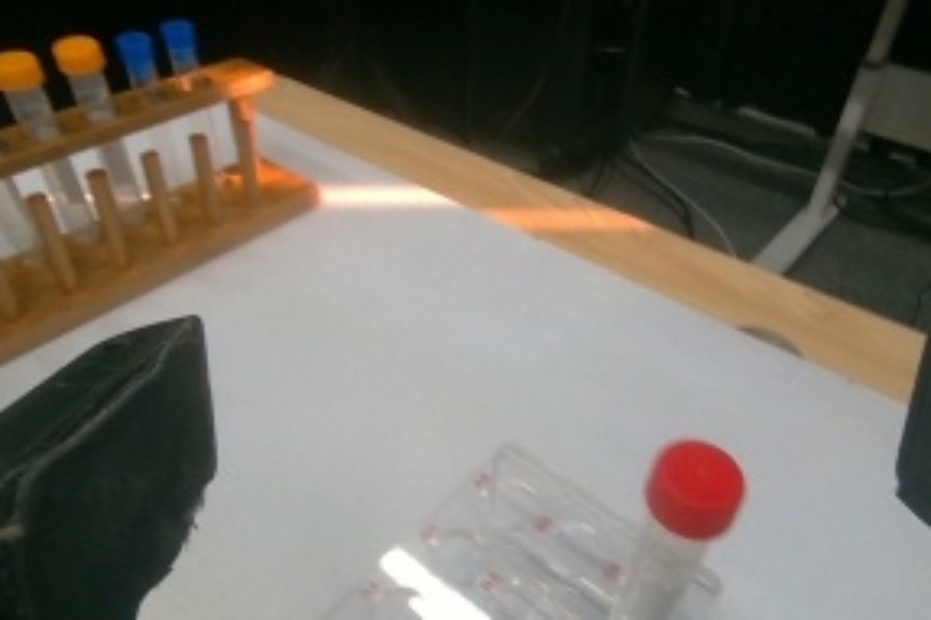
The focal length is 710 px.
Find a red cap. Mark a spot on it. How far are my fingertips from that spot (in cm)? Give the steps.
Where the fingertips would meet: pixel (537, 345), depth ≈ 11.2 cm
Red cap: pixel (695, 488), depth ≈ 15.5 cm
Ahead = object depth - fingertip depth = 15.5 - 11.2 = 4.3 cm
Right of the fingertips ≈ 3.8 cm
Down from the fingertips ≈ 3.4 cm
Total distance = √(ahead² + right² + down²) = √(4.3² + 3.8² + 3.4²) = 6.7 cm
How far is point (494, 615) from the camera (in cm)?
19.0
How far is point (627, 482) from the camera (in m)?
0.31
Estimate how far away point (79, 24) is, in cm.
110.5
